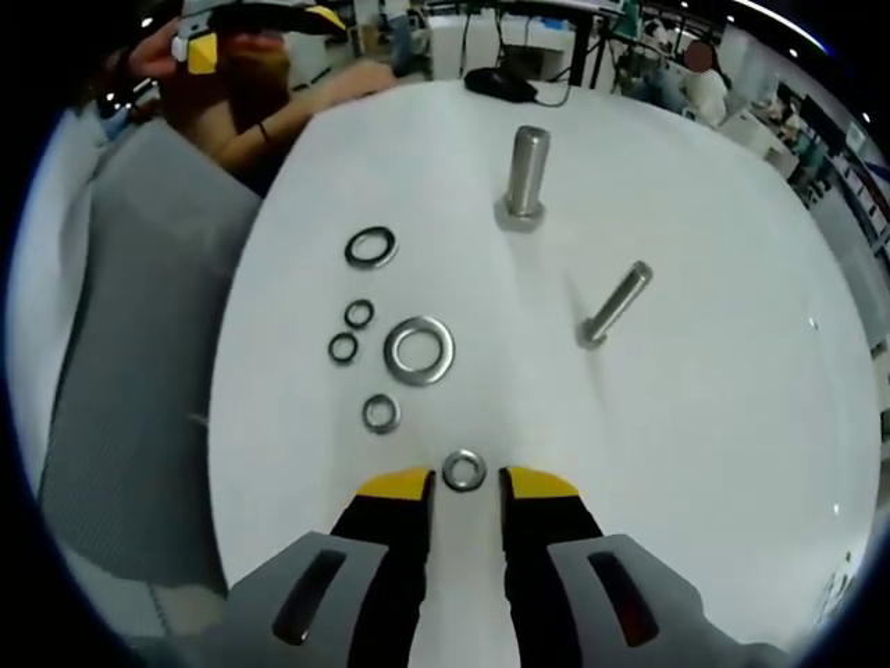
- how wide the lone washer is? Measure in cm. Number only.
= 1.9
